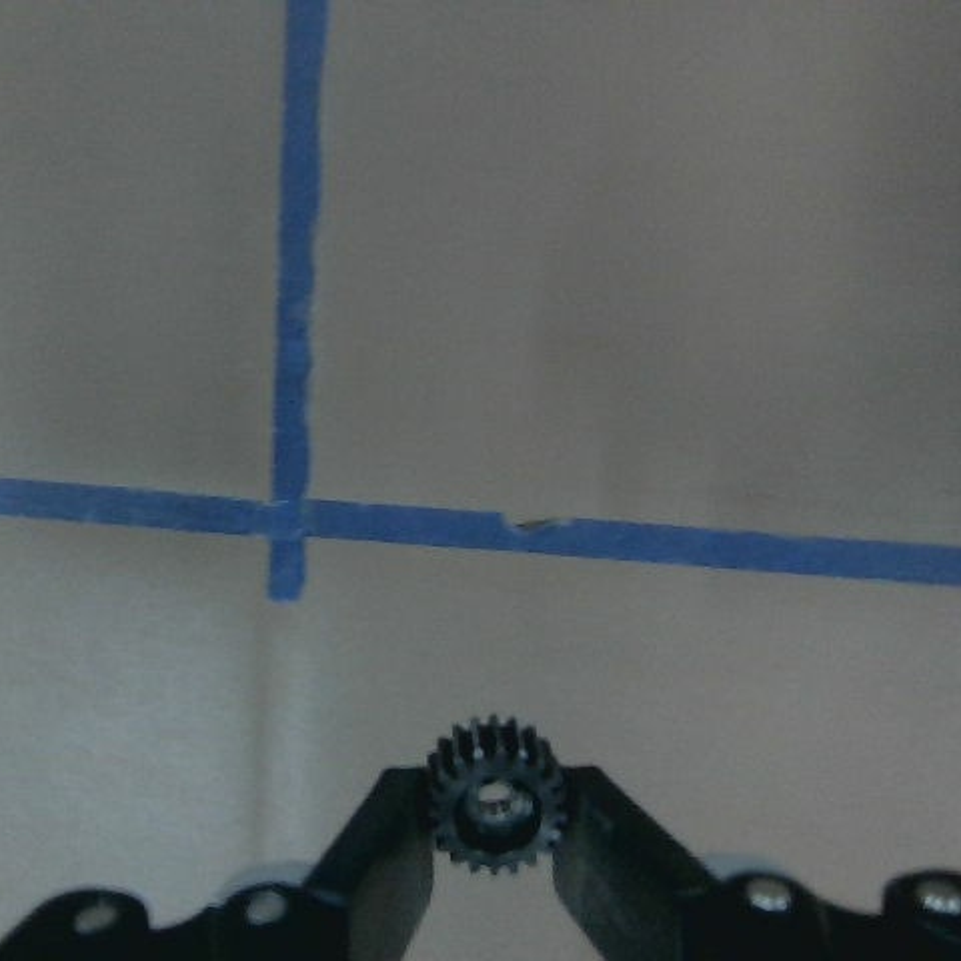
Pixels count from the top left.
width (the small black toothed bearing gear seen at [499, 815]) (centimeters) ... 2
